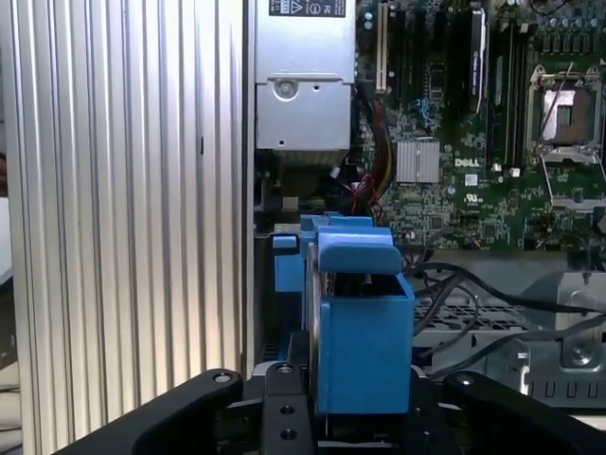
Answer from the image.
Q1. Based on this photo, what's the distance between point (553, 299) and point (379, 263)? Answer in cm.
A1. Somewhere around 31.2 cm.

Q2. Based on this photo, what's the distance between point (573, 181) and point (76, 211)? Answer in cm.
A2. Somewhere around 54.3 cm.

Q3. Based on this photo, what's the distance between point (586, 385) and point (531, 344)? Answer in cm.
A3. Somewhere around 6.1 cm.

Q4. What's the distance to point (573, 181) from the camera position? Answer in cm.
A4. About 39.5 cm from the camera.

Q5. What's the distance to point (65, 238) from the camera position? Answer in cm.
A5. About 41.8 cm.

